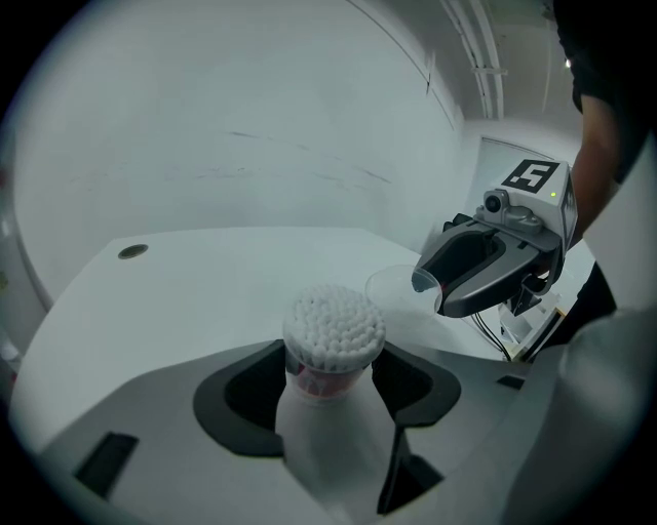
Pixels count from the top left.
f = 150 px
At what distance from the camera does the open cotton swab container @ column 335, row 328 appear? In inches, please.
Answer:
roughly 2.4 in
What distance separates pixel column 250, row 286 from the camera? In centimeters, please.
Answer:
roughly 21.2 cm
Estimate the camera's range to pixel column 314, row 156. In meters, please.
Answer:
roughly 0.618 m
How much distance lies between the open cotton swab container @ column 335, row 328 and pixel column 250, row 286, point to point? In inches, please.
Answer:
roughly 7.5 in
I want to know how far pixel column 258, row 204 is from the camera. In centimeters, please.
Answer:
roughly 58.5 cm
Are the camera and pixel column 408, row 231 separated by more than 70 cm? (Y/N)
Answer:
Y
